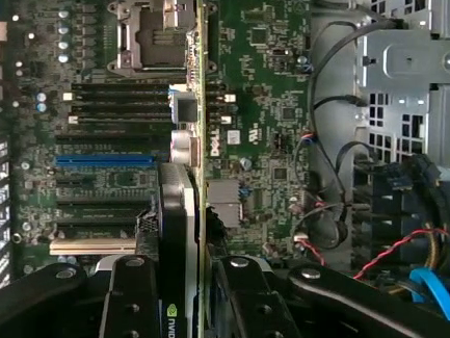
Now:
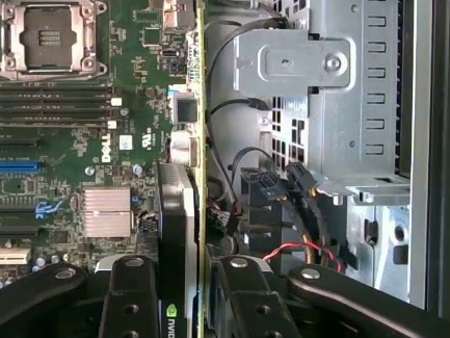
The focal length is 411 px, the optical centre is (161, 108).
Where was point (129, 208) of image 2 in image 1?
[237, 200]
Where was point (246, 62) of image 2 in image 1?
[373, 61]
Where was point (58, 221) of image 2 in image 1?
hidden
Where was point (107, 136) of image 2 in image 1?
[216, 131]
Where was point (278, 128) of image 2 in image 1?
[378, 123]
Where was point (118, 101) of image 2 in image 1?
[232, 97]
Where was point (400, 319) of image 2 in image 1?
on the gripper
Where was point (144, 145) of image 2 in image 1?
[251, 139]
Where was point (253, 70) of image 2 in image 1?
[378, 68]
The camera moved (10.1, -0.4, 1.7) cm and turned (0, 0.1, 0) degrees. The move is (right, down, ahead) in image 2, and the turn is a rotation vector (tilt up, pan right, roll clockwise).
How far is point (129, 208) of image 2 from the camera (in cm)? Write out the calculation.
Same point in image 1: (237, 200)
Lens distortion: small
With the camera's turn undone = (237, 200) rotated by (0, -0.1, 0) degrees = (236, 200)
Parallax in x = 236 - 129 = 107 px
Pixels from centre = 236 - 161 = 75 px
Depth = (focal length · move right - pixels from centre · move ahead) / parallax = (411 · 10.1 - 75 · 1.7) / 107 = (4151.1 - 127.5) / 107 = 4023.6 / 107 = 37.6 cm
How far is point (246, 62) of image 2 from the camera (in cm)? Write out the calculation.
Same point in image 1: (373, 61)
Lens distortion: small
With the camera's turn undone = (373, 61) rotated by (0, -0.1, 0) degrees = (372, 61)
Parallax in x = 372 - 246 = 126 px
Pixels from centre = 372 - 161 = 211 px
Depth = (focal length · move right - pixels from centre · move ahead) / parallax = (411 · 10.1 - 211 · 1.7) / 126 = (4151.1 - 358.7) / 126 = 3792.4 / 126 = 30.1 cm
